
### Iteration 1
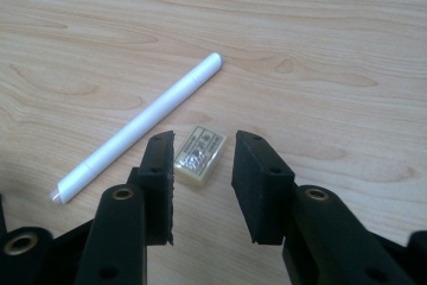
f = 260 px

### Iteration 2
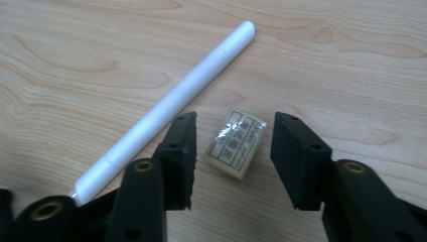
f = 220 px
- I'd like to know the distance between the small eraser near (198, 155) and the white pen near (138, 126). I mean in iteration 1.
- 0.046 metres
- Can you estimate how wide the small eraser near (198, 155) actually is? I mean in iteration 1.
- 0.022 metres
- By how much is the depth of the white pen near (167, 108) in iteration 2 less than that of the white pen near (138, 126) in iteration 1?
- 0.042 metres
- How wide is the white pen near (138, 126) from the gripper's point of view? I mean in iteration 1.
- 0.012 metres
